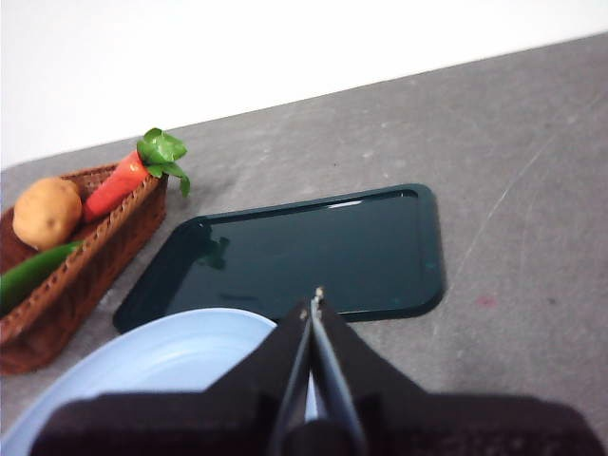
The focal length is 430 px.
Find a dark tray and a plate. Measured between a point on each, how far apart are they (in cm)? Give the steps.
Dark tray: at (368, 246), depth ≈ 34.7 cm
Plate: at (180, 351), depth ≈ 31.1 cm
Gap in the image plane ≈ 15.9 cm
Depth gap = 34.7 - 31.1 = 3.6 cm
Straight-line distance = sqrt(gap in the image plane^2 + depth gap^2) = sqrt(15.9^2 + 3.6^2) = 16.3 cm
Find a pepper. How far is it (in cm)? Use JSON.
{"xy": [20, 280], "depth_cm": 39.0}
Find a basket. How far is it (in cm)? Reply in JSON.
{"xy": [41, 325], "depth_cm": 31.1}
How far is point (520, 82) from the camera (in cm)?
53.9
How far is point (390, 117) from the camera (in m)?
0.57
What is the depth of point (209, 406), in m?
0.06
